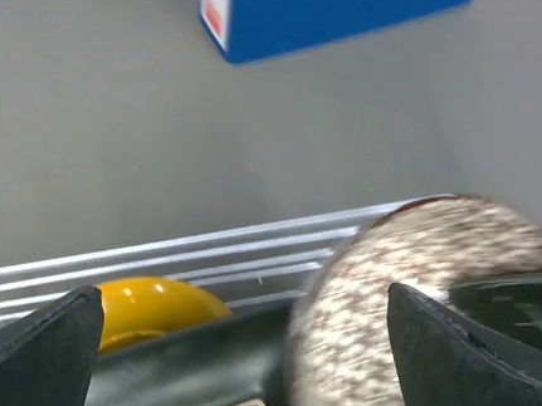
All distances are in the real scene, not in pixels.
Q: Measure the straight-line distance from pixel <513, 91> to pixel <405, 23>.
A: 13.7cm.
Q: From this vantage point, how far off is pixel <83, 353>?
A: 12.9cm.
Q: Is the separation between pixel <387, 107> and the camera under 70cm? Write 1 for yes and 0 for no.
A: 1
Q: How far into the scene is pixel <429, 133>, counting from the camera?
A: 51.7cm.
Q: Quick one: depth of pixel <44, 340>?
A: 10.4cm.
